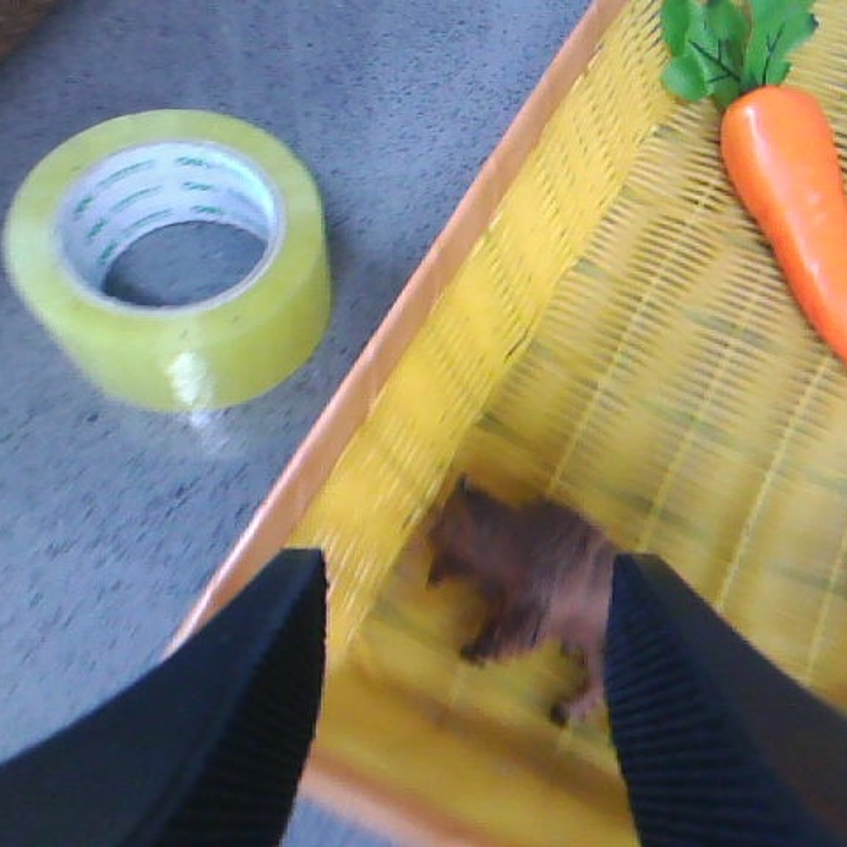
Operator: Does a 200 millimeters opening suffice to grasp the tape at 147,172 across its width? (Y/N)
Robot: Y
Operator: Depth of the tape at 147,172 from the viewer?
Robot: Around 344 millimeters
